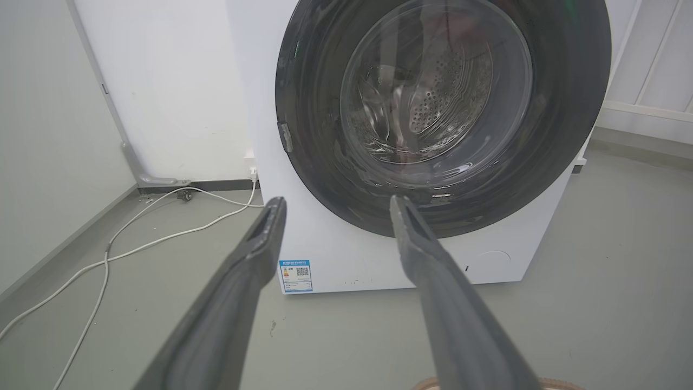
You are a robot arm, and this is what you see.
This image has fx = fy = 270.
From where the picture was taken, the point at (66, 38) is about 820 millimeters away.
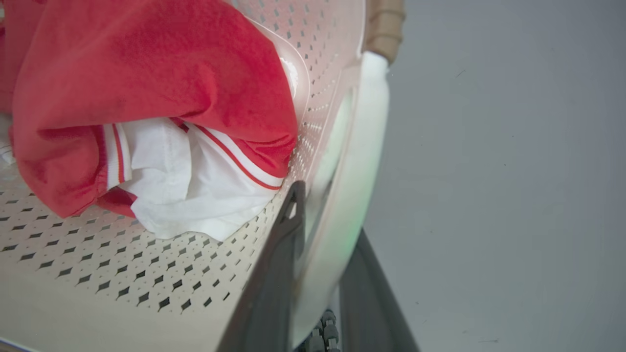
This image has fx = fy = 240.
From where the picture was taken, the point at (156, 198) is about 184 millimeters away.
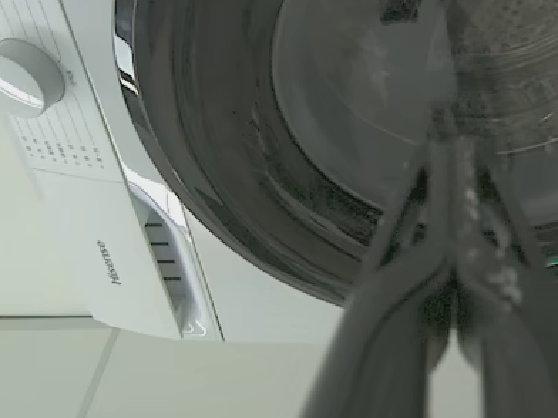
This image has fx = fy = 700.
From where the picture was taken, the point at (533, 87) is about 496 millimeters away.
